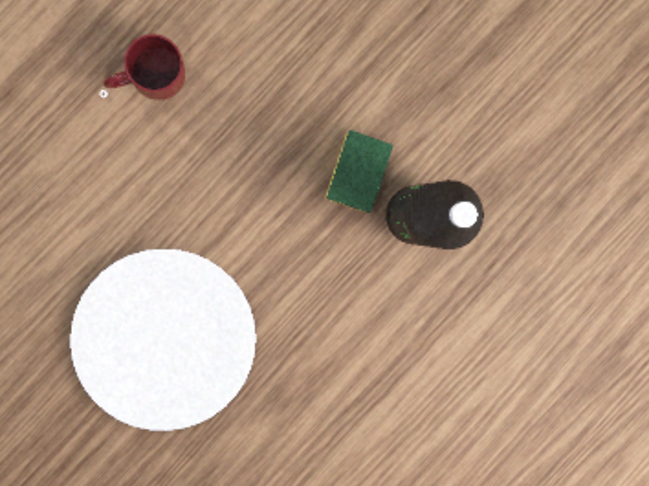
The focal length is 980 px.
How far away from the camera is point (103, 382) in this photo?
1.41 m

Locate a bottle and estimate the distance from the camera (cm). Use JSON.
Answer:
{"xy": [435, 215], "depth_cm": 119.8}

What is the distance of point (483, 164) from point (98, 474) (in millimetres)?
731

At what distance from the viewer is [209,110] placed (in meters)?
1.43

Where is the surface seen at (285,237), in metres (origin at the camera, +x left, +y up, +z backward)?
(0.058, 0.008, -1.447)

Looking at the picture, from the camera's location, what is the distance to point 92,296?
4.609 ft

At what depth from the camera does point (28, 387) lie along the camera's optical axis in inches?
55.72

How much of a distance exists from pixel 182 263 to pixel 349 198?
259 millimetres

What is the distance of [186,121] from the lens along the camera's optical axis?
4.686 ft

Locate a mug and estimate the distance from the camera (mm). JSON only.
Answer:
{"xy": [151, 68], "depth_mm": 1417}

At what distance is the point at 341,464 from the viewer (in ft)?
4.80

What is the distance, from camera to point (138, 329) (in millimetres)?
1425

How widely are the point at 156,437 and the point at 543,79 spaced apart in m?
0.79

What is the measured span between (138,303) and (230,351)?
5.89 inches

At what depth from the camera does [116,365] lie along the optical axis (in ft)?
4.67

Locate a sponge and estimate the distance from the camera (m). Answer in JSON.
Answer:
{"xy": [358, 171], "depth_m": 1.430}

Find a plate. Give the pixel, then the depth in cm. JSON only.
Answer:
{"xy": [162, 340], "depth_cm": 142.9}

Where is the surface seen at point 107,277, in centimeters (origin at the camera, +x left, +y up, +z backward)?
(31.1, -5.0, -140.6)
